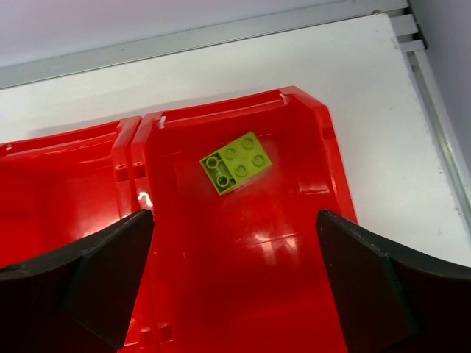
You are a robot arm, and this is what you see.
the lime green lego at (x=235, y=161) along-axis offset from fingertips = 7.1 cm
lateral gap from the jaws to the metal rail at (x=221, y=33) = 1.3 cm to the left
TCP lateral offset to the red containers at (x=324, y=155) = 5.3 cm to the right
